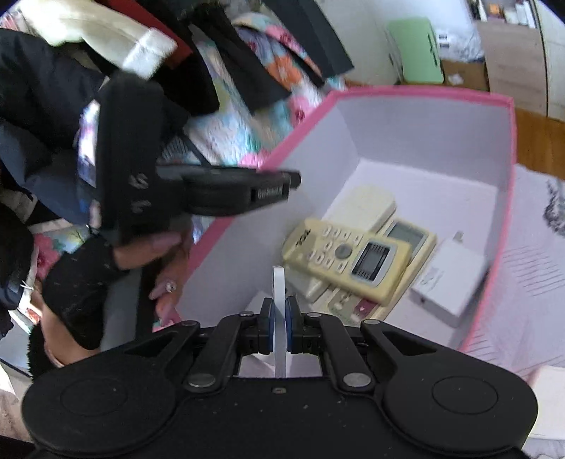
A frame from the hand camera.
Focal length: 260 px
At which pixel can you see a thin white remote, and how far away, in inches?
[279, 292], 5 inches
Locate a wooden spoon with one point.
I don't see any wooden spoon in this image.
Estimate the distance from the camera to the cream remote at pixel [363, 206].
Approx. 11 inches
